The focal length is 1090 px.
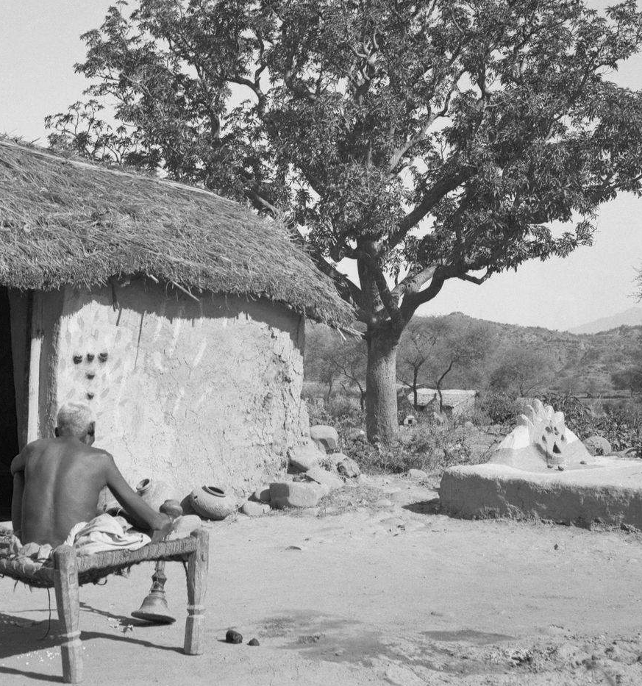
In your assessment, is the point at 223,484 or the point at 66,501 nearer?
the point at 66,501

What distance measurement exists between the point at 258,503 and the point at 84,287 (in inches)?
103

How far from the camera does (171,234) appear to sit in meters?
9.83

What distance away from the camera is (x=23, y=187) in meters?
9.40

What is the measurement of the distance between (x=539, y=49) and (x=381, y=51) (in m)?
2.35

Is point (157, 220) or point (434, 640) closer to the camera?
point (434, 640)

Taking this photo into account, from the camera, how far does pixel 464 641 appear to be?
545 cm

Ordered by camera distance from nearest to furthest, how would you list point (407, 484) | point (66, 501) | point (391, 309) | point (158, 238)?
point (66, 501)
point (158, 238)
point (407, 484)
point (391, 309)

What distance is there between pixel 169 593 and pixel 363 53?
11669 mm

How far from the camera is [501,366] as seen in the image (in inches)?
1299

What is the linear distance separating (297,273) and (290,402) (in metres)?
1.31

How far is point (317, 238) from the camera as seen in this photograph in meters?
15.5

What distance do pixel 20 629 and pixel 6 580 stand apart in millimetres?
1293

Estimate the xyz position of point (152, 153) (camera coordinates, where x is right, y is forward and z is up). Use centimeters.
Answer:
(-261, 1669, 295)

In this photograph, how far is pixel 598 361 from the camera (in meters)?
38.6

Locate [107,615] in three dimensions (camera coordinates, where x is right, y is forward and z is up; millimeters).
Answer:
(-1129, 5810, -1433)

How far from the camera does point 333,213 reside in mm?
15418

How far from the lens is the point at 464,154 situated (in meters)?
15.7

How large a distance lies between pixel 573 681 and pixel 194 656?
1.64m

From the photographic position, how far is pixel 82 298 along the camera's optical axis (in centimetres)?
872

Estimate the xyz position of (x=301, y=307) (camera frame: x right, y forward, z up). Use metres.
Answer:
(-0.19, 10.67, 0.35)

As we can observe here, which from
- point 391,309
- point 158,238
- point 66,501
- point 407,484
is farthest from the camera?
point 391,309

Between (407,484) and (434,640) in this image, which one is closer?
(434,640)
